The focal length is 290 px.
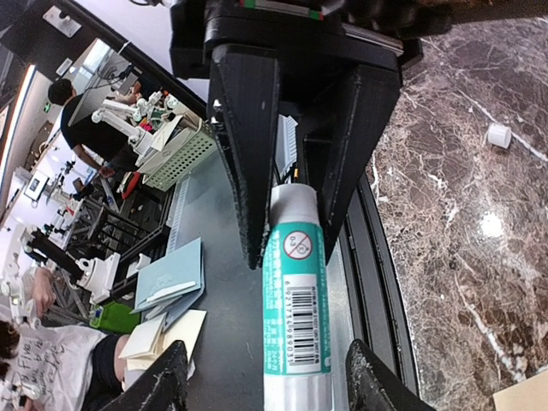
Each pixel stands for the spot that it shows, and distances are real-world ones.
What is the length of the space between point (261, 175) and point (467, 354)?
24.8cm

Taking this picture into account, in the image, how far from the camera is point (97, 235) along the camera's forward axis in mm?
2231

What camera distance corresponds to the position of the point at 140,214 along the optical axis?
3266mm

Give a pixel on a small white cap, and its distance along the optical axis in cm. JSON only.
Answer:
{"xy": [497, 135], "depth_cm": 24.6}

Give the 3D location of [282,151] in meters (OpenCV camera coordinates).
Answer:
(0.032, -0.105, 0.553)

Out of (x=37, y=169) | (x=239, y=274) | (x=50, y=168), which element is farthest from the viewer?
(x=50, y=168)

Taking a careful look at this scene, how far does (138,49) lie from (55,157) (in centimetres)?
334.0

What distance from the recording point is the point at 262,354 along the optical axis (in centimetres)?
34.9

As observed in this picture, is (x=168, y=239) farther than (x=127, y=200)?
No

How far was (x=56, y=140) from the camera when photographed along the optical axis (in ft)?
9.79

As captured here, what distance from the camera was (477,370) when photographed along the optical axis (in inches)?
7.06

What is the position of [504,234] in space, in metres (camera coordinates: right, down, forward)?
(0.231, 0.027, 0.218)

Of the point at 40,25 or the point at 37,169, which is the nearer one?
the point at 40,25

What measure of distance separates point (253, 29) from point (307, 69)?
0.03 metres

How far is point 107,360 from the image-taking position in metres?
0.74

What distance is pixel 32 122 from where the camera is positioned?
4319 millimetres

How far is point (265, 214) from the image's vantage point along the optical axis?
9.9cm

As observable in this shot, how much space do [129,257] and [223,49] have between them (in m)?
0.82
